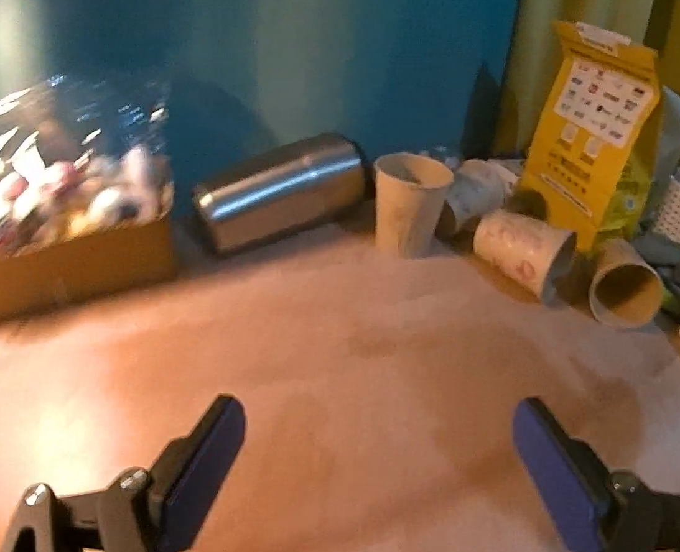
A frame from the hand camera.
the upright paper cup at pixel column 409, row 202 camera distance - 32.1 cm
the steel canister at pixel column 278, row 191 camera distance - 32.8 cm
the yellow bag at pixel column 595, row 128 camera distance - 33.3 cm
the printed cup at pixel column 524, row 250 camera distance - 30.1 cm
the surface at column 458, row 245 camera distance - 38.1 cm
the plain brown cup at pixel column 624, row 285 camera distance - 30.0 cm
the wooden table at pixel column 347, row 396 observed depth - 23.4 cm
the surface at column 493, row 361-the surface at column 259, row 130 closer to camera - the surface at column 493, row 361
